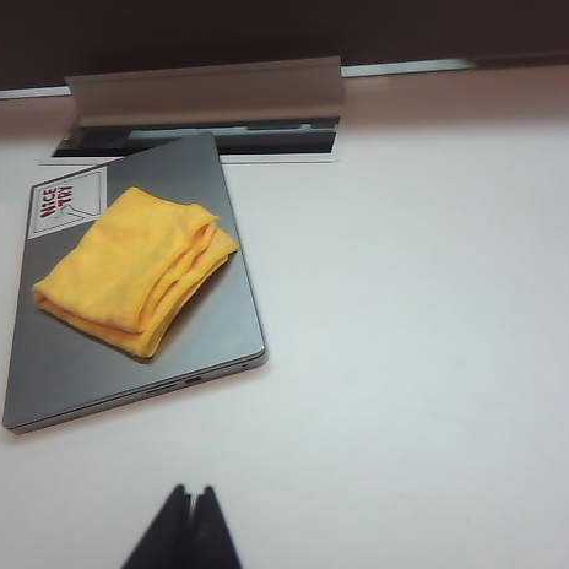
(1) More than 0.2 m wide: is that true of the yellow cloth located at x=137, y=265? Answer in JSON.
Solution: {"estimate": false}
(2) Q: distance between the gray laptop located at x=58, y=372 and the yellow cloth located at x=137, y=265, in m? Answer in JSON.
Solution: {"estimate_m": 0.117}
